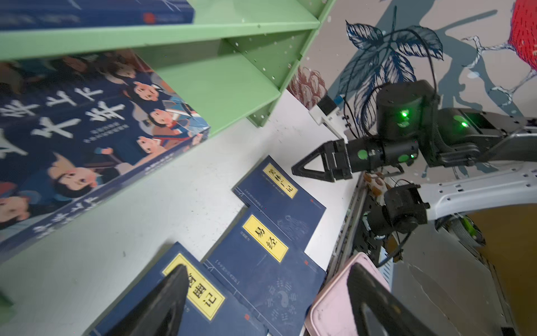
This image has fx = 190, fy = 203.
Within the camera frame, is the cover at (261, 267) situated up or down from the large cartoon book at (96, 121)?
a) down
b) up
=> a
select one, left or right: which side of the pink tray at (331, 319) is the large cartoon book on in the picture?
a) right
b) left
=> b
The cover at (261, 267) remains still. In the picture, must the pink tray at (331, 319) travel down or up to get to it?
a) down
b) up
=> b
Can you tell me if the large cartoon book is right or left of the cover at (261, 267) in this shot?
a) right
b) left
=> b
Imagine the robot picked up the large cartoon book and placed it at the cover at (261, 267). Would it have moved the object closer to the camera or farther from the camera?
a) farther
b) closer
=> a
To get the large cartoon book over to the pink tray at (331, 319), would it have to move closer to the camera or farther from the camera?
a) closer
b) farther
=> b
